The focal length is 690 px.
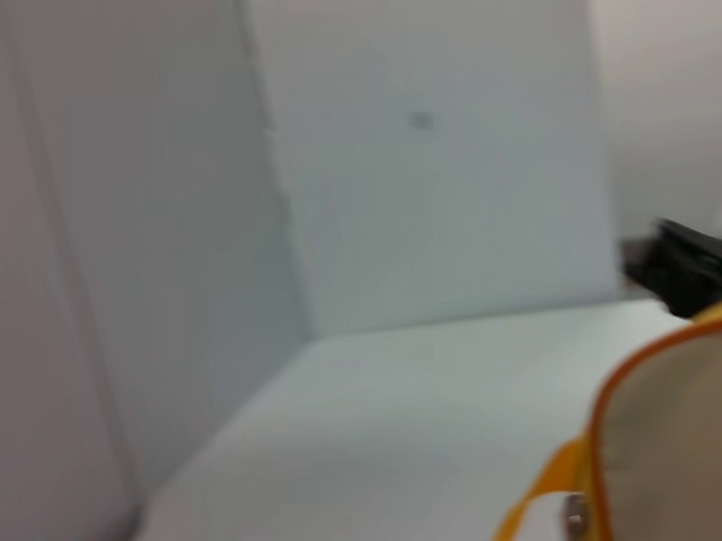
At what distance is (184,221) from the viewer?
0.710 metres

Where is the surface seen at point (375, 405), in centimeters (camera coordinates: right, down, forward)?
(2.2, 13.2, 68.9)

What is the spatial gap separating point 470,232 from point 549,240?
0.315ft

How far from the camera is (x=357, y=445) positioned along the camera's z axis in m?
0.611

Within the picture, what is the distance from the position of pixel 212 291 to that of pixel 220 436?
0.153 m

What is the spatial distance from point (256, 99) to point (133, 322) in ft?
1.308

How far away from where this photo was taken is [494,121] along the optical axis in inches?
32.71

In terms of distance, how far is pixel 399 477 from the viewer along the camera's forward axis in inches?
21.30

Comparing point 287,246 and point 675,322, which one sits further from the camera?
point 287,246

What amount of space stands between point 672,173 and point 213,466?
187.6cm

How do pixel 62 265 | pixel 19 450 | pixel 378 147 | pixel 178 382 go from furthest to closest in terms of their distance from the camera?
pixel 378 147 > pixel 178 382 > pixel 62 265 > pixel 19 450

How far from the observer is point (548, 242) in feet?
2.781

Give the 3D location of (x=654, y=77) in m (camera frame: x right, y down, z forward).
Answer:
(0.880, -0.576, 2.027)

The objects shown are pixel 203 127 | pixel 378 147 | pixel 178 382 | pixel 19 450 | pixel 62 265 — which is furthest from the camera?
pixel 378 147

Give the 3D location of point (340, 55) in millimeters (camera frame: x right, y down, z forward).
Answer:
(-17, -274, 867)

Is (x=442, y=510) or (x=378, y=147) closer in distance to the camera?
(x=442, y=510)

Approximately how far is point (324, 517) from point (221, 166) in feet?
1.434

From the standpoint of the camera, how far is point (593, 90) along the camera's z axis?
0.793 meters

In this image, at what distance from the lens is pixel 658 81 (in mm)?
2029

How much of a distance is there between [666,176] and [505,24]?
4.928 ft

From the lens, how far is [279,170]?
0.924 meters

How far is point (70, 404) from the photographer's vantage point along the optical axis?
530 mm

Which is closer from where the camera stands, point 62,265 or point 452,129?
point 62,265
